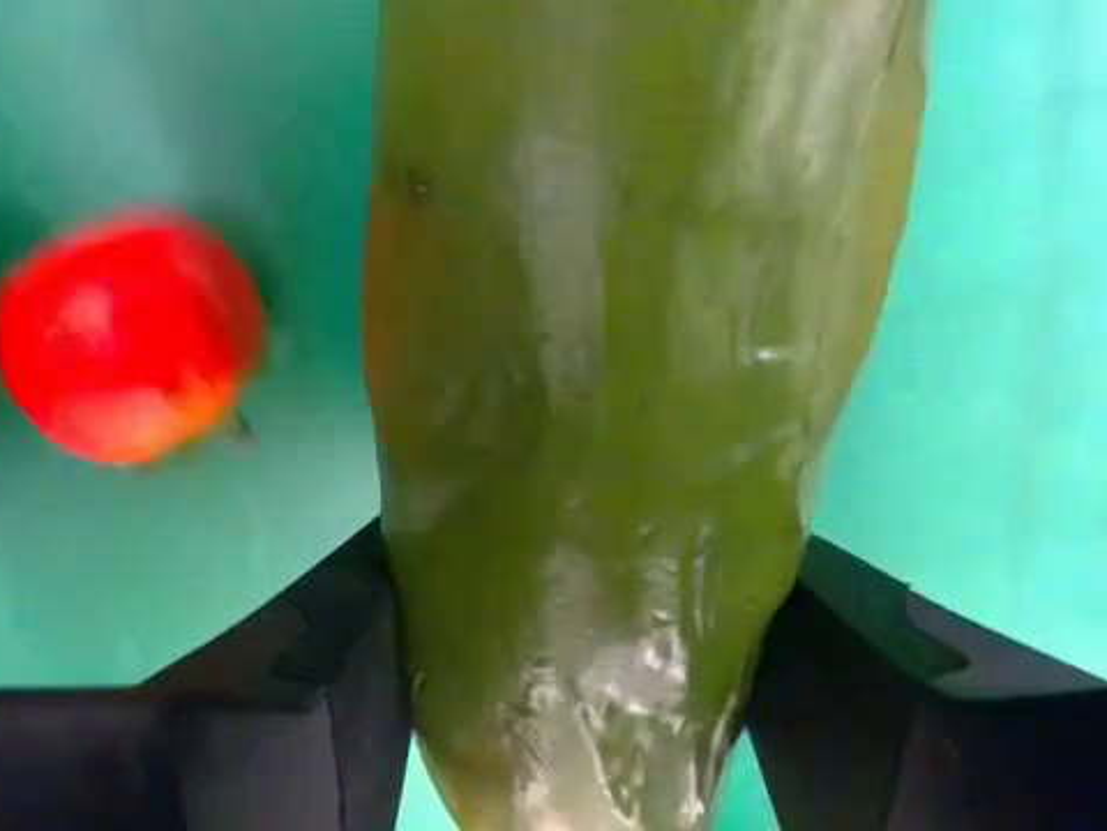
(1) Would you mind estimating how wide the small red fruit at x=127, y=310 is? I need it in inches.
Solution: 1.3 in
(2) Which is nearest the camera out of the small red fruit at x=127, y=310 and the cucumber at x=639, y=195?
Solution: The nearer one is the cucumber.
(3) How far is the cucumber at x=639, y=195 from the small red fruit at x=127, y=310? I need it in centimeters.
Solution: approx 6.4 cm
